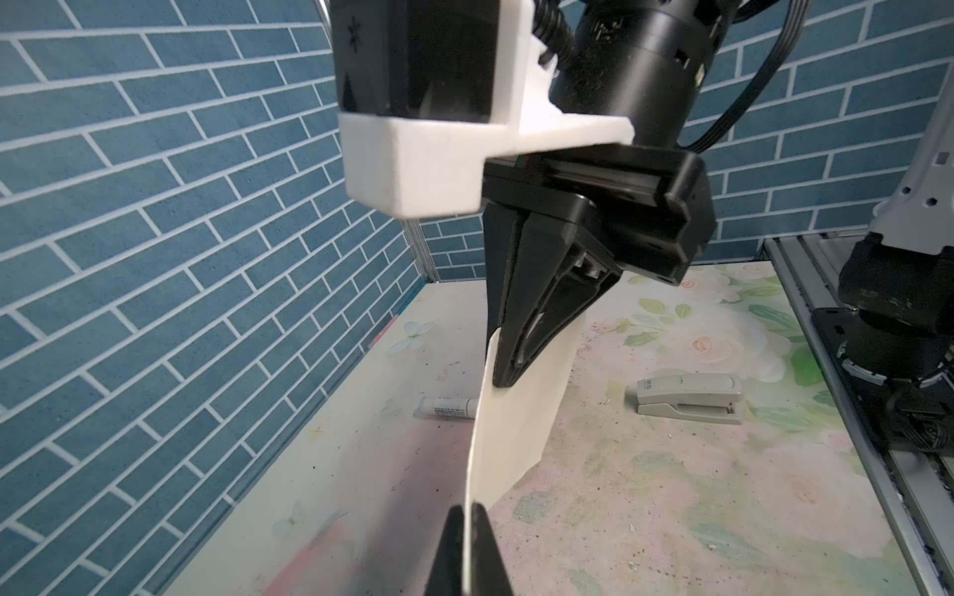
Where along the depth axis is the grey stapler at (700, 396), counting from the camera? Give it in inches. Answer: Approximately 14.6 inches
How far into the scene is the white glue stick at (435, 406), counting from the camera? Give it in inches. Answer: Approximately 19.9 inches
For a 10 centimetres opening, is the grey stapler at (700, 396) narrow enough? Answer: Yes
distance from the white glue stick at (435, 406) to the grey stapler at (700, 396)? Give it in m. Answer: Approximately 0.338 metres
